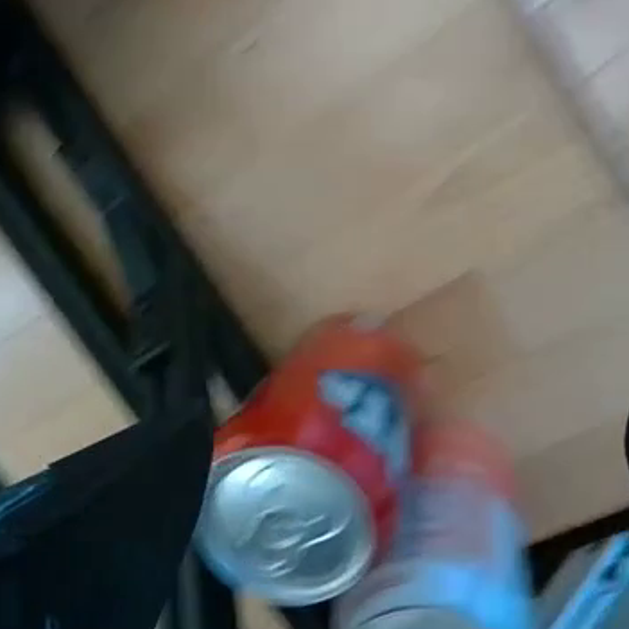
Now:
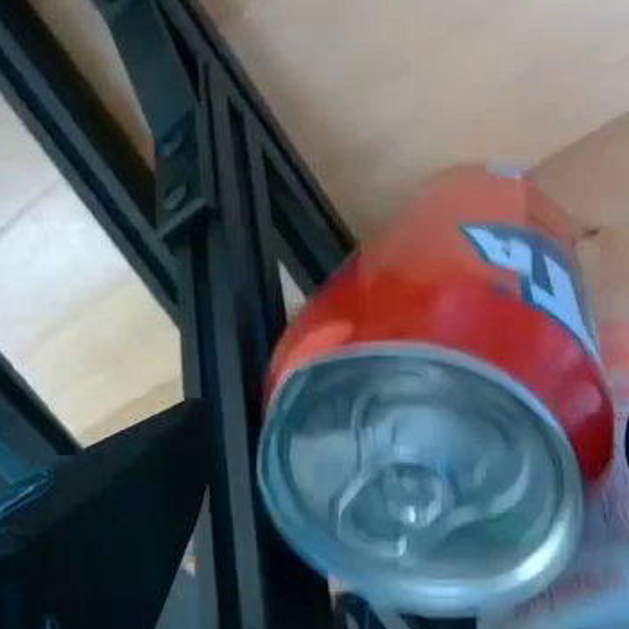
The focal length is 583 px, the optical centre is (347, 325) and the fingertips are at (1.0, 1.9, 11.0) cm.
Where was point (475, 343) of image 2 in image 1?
[318, 449]
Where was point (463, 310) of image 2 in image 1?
[312, 430]
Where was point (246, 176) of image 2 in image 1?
[194, 326]
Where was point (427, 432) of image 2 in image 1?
[293, 497]
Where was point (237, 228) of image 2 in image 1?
[186, 361]
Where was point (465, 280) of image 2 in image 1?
[315, 411]
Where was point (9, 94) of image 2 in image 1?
[18, 256]
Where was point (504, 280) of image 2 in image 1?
[335, 413]
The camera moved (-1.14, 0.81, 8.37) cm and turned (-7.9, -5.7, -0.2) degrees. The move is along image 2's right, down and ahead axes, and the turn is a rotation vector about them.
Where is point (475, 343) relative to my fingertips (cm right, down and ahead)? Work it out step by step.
Same point in image 1: (318, 449)
Lens distortion: small
Without the rotation = (318, 449) rotated by (7.9, 5.7, 0.2) degrees = (376, 367)
Disparity in x = 376 - 475 = -99 px
Pixels from centre = 376 - 347 = 29 px
Depth = (focal length · move right - pixels from centre · move ahead) / disparity = (583 · (-1.14) - 29 · 8.37) / (-99) = (-664.62 - 242.73) / (-99) = -907.35 / (-99) = 9.2 cm
Right of the camera = (x - centre x) · depth / focal length = (475 - 347) · 9.2 / 583 = 2.0 cm
Down from the camera = (y - centre y) · depth / focal length = (343 - 325) · 9.2 / 583 = 0.3 cm
From the fingertips = (right, down, depth) - fingertips = (2.0, 0.3, 9.2) - (1.0, 1.9, 11.0) = (1.0, -1.6, -1.8) cm
Is that point where the fingertips would close? no
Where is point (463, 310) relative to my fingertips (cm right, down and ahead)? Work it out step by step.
Same point in image 1: (312, 430)
Lens distortion: small
Without the rotation = (312, 430) rotated by (7.9, 5.7, 0.2) degrees = (370, 348)
Disparity in x = 370 - 463 = -93 px
Pixels from centre = 370 - 347 = 23 px
Depth = (focal length · move right - pixels from centre · move ahead) / disparity = (583 · (-1.14) - 23 · 8.37) / (-93) = (-664.62 - 192.51) / (-93) = -857.13 / (-93) = 9.2 cm
Right of the camera = (x - centre x) · depth / focal length = (463 - 347) · 9.2 / 583 = 1.8 cm
Down from the camera = (y - centre y) · depth / focal length = (310 - 325) · 9.2 / 583 = -0.2 cm
From the fingertips = (right, down, depth) - fingertips = (1.8, -0.2, 9.2) - (1.0, 1.9, 11.0) = (0.8, -2.1, -1.8) cm
Is that point where the fingertips would close? no
